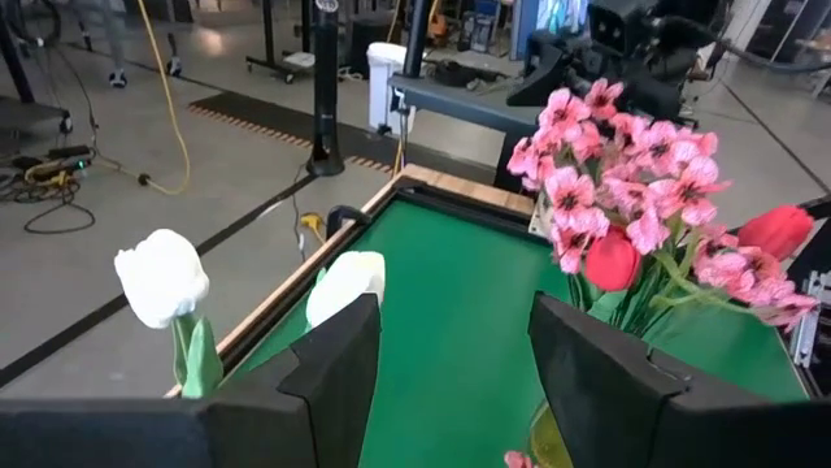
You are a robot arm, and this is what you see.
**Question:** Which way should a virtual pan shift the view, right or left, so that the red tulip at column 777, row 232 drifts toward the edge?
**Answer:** left

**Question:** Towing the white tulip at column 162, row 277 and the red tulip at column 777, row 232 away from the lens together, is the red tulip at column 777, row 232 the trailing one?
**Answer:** no

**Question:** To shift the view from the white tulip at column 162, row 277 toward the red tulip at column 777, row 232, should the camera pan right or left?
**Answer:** right

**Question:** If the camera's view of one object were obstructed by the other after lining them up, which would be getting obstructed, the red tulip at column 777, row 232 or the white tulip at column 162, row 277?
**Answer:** the red tulip

